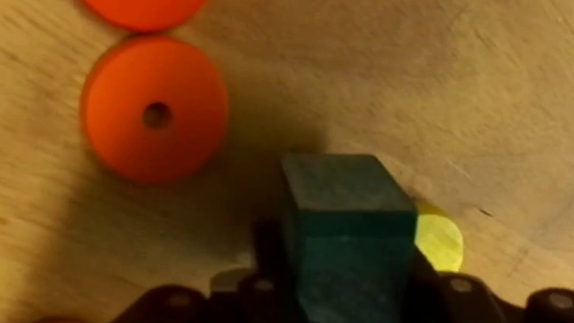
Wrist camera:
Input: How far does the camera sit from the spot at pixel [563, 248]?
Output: That's 0.226m.
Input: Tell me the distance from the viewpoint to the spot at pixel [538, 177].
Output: 0.209m, roughly.
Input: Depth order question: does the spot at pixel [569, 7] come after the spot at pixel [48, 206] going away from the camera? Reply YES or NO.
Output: YES
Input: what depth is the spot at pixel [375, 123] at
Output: 0.178m, roughly.
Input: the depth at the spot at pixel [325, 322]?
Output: The camera is 0.139m from the spot at pixel [325, 322].
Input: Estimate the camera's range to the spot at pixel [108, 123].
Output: That's 0.138m.
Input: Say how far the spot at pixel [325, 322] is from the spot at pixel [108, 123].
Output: They're about 0.071m apart.
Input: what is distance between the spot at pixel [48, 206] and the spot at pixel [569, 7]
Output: Around 0.165m.
